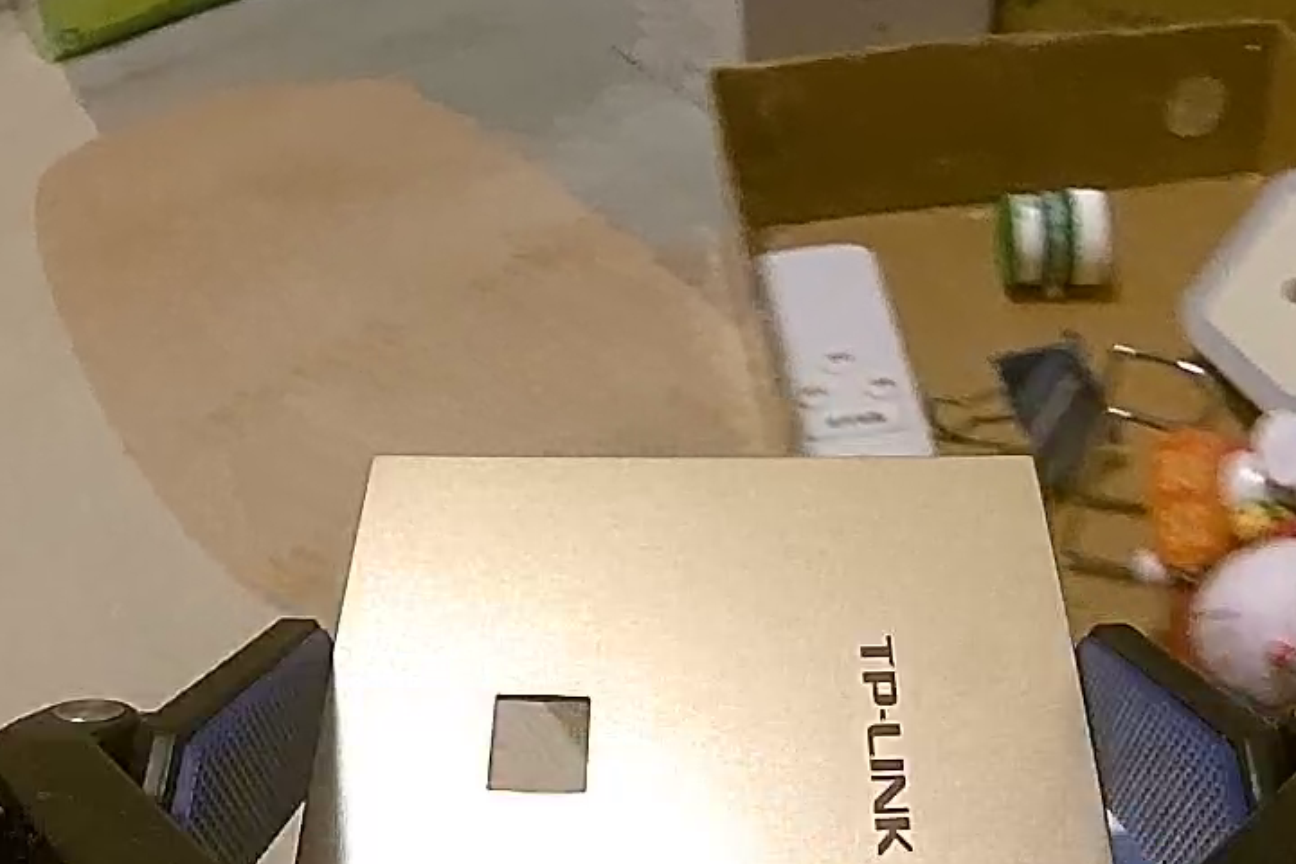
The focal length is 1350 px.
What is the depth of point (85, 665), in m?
0.33
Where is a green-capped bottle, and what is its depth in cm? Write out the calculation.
Position in the image: (1057, 242)
Edge pixels: (995, 248), (1112, 242)
Size in the image = √((1112 - 995)² + (248 - 242)²) = 117 px
Physical size ≈ 3.8 cm
Depth = focal length · physical size / size in the image = 1350 · 3.8 / 117 = 43.8 cm
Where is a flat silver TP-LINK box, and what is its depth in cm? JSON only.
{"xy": [711, 715], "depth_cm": 12.8}
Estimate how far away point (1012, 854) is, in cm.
11.6
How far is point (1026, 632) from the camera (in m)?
0.14
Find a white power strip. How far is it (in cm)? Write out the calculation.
Position in the image: (846, 346)
Edge pixels: (776, 371), (903, 339)
Size in the image = √((903 - 776)² + (371 - 339)²) = 131 px
Physical size ≈ 3.9 cm
Depth = focal length · physical size / size in the image = 1350 · 3.9 / 131 = 40.2 cm
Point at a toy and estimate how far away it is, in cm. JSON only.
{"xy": [1278, 607], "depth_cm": 26.7}
